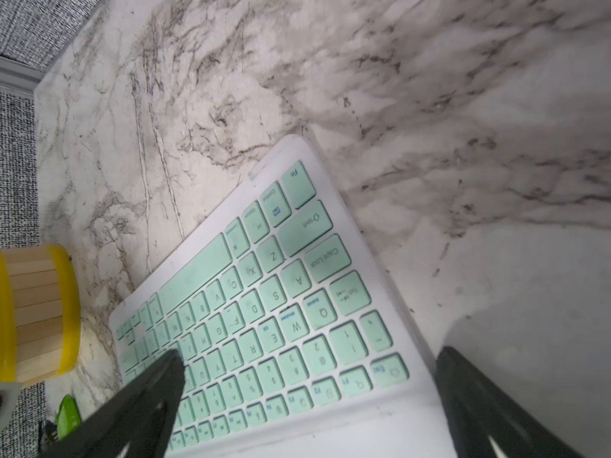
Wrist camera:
Measured from the camera, the farther of pixel (x=174, y=437) and pixel (x=533, y=168) is pixel (x=174, y=437).
Of pixel (x=230, y=129) and pixel (x=608, y=301), the one nearer the lens is pixel (x=608, y=301).
The z-distance from the camera to pixel (x=464, y=148) is 8.6cm.
The vector from pixel (x=230, y=129) to pixel (x=608, y=301) has a length of 17.0cm.
From where the picture was taken, pixel (x=373, y=212) is about 10.4cm away.
The actual distance between pixel (x=174, y=437) and pixel (x=464, y=148) is close to 24.4cm.
